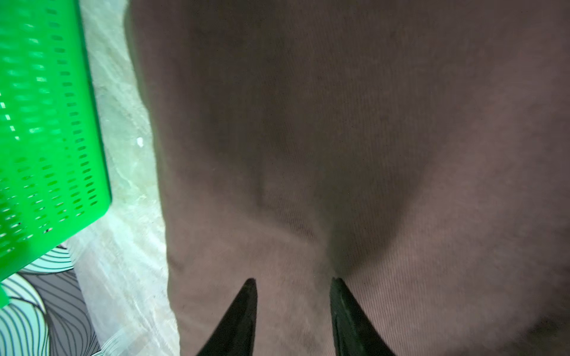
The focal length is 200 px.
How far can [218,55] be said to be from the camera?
0.345 ft

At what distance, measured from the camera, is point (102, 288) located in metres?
0.36

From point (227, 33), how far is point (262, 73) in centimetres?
2.5

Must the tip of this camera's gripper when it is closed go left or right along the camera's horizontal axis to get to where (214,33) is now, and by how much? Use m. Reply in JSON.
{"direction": "left", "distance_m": 0.039}

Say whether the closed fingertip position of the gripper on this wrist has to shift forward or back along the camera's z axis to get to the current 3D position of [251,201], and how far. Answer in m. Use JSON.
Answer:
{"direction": "forward", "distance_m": 0.037}

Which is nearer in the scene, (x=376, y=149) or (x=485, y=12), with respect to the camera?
(x=485, y=12)

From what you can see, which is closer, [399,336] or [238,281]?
[399,336]

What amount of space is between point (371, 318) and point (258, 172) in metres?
0.10

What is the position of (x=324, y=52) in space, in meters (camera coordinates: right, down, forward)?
(0.013, -0.049, 0.085)

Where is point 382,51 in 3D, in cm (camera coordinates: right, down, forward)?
(3.4, -4.4, 7.6)

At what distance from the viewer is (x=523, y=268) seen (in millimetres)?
75

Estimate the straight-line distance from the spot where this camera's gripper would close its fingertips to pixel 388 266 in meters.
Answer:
0.05

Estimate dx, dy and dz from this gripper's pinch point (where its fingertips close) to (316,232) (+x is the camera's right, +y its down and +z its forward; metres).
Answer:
(0.015, -0.019, 0.023)

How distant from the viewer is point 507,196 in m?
0.07

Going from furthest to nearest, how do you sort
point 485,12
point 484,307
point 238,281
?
1. point 238,281
2. point 484,307
3. point 485,12

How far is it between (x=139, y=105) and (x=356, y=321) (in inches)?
7.67

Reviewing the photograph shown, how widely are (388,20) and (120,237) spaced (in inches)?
13.24

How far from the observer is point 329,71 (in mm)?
86

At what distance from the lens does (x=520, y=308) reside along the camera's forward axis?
0.08m

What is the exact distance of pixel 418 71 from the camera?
0.07 meters

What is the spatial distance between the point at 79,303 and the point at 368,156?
712 millimetres

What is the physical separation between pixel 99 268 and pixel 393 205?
0.45 m

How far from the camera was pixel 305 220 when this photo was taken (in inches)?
4.66

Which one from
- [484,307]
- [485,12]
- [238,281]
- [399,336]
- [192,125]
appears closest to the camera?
[485,12]

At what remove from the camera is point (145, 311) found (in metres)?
0.30

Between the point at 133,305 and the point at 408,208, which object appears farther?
the point at 133,305

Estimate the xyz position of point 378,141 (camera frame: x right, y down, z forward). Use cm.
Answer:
(3.8, -1.4, 8.8)
